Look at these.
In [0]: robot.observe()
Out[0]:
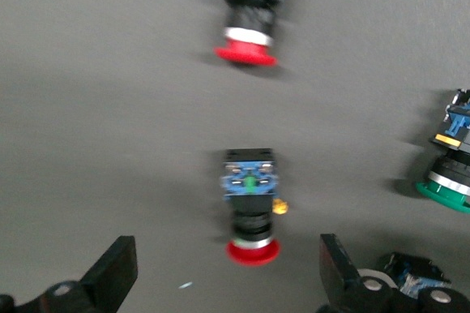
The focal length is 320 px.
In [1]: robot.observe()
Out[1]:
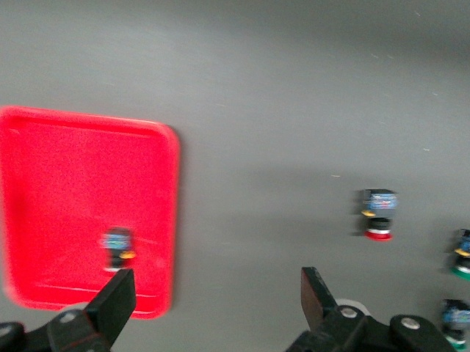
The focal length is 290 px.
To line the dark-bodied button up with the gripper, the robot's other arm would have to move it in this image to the right.
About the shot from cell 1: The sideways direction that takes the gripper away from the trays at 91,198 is right.
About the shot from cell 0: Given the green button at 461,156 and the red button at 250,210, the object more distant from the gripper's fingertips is the green button.
